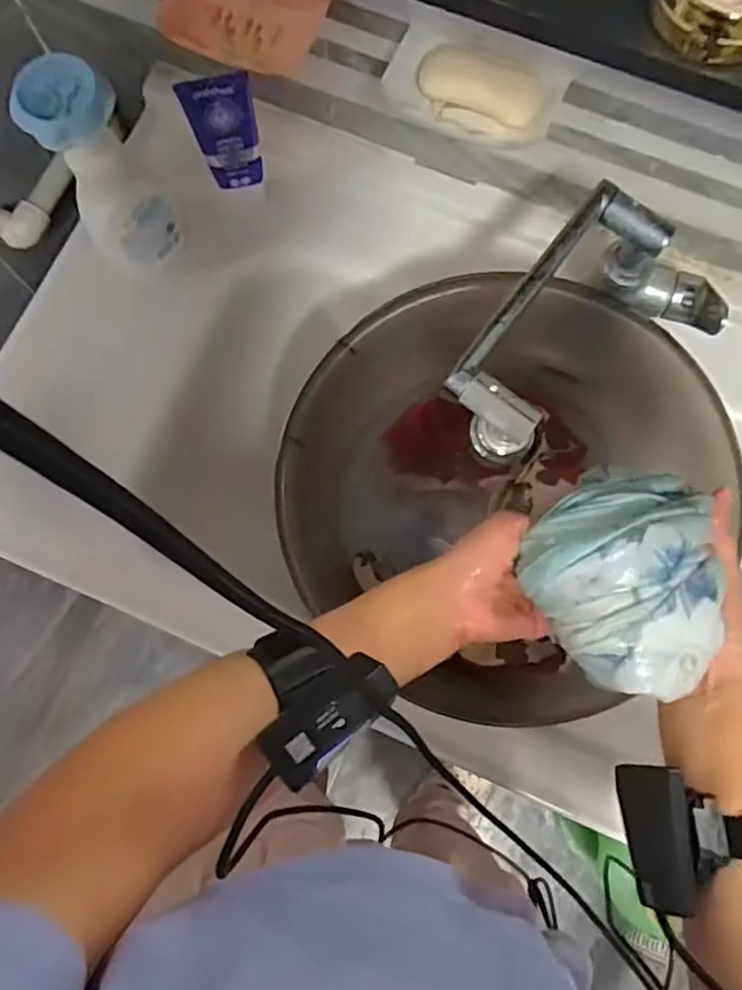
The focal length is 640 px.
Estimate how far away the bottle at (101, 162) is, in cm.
55.7
